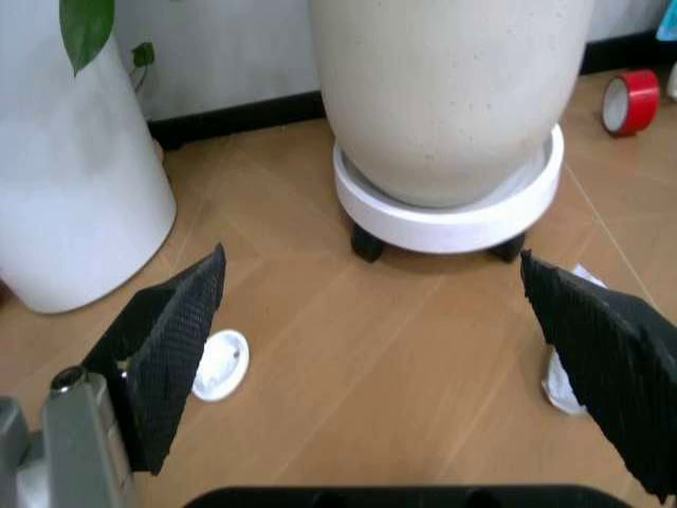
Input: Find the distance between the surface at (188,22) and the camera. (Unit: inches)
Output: Somewhere near 35.7 in.
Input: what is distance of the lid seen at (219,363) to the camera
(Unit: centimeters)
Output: Maybe 54.5 cm.
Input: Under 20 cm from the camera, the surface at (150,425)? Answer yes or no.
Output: Yes
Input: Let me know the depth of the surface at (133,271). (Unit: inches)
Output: Estimated at 28.4 in.
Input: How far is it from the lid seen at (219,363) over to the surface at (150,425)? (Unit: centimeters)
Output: That's roughly 49.6 cm.
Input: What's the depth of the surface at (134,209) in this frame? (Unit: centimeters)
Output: Somewhere near 69.7 cm.
